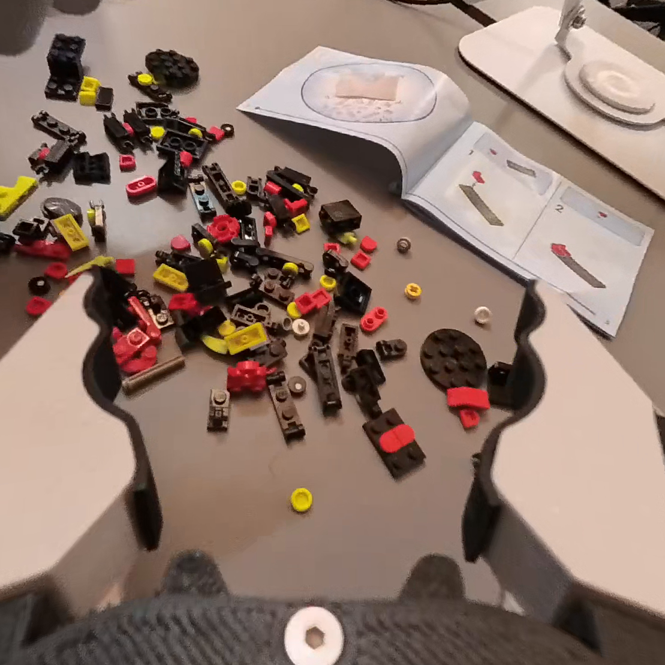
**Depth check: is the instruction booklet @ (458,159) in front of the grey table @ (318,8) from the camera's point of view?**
yes

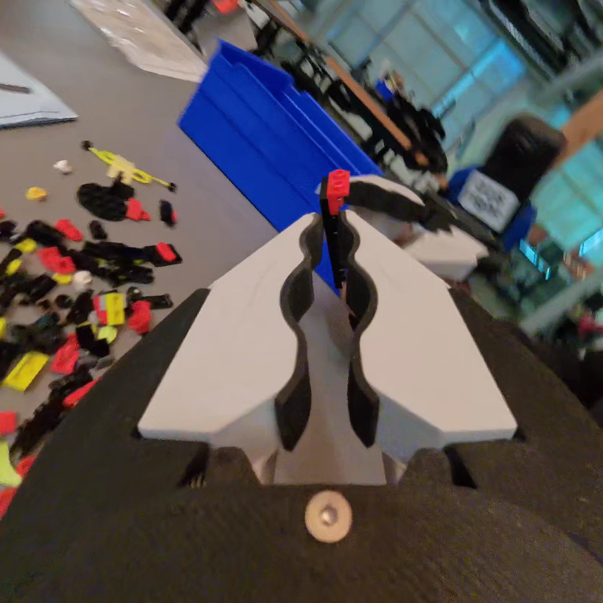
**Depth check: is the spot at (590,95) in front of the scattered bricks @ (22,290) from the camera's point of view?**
no

